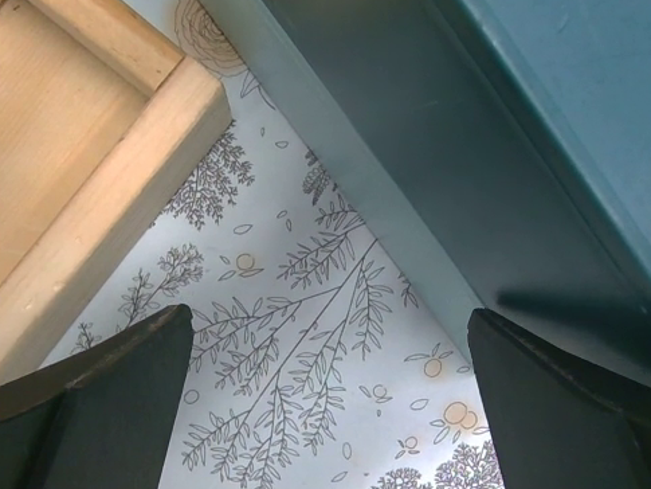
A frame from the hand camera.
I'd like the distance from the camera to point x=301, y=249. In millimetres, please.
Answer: Maybe 228 millimetres.
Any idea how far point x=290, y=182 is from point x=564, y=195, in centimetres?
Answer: My estimate is 16.0 centimetres.
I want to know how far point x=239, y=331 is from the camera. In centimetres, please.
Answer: Around 22.6 centimetres.
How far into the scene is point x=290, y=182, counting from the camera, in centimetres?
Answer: Close to 22.7 centimetres.
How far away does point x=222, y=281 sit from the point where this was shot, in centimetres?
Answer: 22.5 centimetres, roughly.
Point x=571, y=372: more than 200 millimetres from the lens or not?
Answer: no
